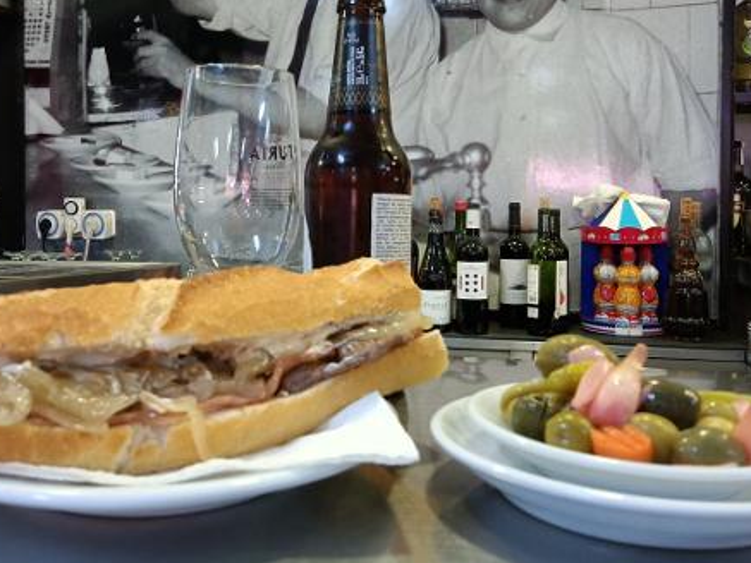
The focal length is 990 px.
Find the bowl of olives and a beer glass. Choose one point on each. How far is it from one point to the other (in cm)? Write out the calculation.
Bowl of olives: pixel (669, 431), depth ≈ 42.5 cm
Beer glass: pixel (238, 167), depth ≈ 68.3 cm
Difference in the image plane ≈ 25.0 cm
Depth difference = 68.3 - 42.5 = 25.8 cm
Straight-line distance = sqrt(difference in the image plane^2 + depth difference^2) = sqrt(25.0^2 + 25.8^2) = 35.9 cm
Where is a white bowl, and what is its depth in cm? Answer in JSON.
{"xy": [643, 471], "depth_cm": 39.3}
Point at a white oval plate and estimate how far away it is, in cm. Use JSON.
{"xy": [119, 495], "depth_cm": 39.3}
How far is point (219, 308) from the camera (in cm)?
47.9
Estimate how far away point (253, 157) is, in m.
0.687
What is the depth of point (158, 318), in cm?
46.3
